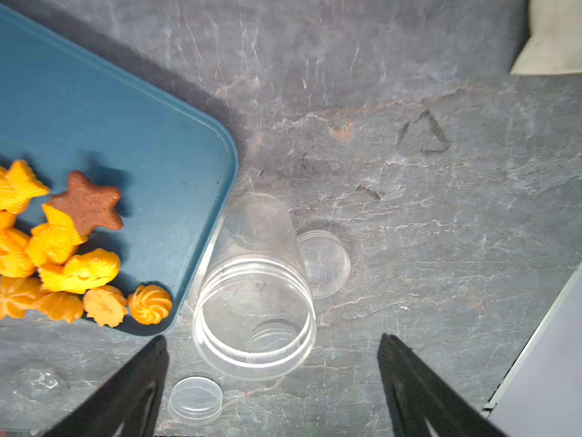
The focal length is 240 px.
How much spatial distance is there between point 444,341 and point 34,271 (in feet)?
1.502

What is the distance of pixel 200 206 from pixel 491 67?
0.270 metres

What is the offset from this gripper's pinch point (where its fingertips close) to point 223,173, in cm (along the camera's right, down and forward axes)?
(-5.2, -8.5, 11.2)

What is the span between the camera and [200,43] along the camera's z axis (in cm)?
17.6

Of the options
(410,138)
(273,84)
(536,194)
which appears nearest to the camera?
(273,84)

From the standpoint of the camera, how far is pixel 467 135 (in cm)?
23.2

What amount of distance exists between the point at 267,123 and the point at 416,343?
30.4 centimetres

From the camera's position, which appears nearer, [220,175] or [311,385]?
[220,175]

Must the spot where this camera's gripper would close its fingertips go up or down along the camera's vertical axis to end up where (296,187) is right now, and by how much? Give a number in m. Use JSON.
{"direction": "up", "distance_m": 0.075}

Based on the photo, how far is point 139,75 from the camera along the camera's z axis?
0.581 feet

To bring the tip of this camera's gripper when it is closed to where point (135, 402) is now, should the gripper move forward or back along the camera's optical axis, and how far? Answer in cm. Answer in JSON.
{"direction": "back", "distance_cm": 1.9}

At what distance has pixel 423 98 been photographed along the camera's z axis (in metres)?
0.215

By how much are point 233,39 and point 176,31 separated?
0.138 ft

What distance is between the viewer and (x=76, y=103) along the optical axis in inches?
6.88

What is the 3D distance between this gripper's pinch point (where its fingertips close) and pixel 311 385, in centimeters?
27.6

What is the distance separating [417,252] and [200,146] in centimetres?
23.9

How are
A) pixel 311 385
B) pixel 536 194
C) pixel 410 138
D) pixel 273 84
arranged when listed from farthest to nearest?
pixel 311 385, pixel 536 194, pixel 410 138, pixel 273 84

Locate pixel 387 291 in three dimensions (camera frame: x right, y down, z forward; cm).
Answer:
(10.7, 7.6, 28.4)

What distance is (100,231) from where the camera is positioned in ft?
0.697

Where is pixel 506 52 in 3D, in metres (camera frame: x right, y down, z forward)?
(0.176, -0.127, 0.211)

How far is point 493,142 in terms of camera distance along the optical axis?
23.8 centimetres

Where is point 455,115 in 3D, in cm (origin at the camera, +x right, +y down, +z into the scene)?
(14.3, -8.4, 22.4)

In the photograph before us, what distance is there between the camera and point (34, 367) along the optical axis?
0.259m

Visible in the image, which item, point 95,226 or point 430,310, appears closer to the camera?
point 95,226

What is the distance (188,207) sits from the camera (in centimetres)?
21.5

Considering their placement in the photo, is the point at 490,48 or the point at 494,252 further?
the point at 494,252

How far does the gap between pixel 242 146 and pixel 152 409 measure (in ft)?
0.563
